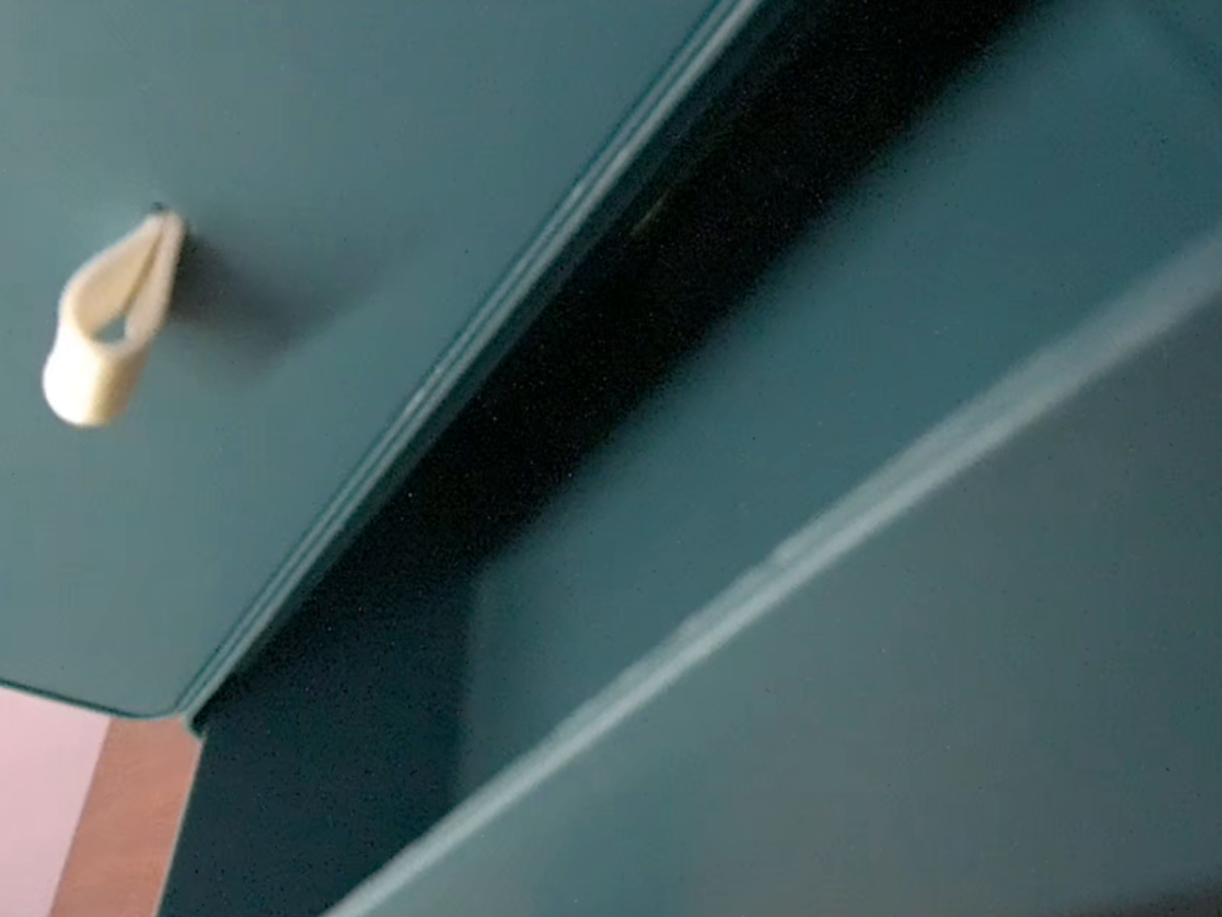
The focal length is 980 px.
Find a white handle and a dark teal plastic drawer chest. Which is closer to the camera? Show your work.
White handle: pixel (120, 291), depth: about 10.5 cm
Dark teal plastic drawer chest: pixel (883, 528), depth: about 4.9 cm
Compare the depths: 4.9 < 10.5
Closer: dark teal plastic drawer chest
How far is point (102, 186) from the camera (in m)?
0.105
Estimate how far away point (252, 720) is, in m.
0.177
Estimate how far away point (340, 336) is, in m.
0.122
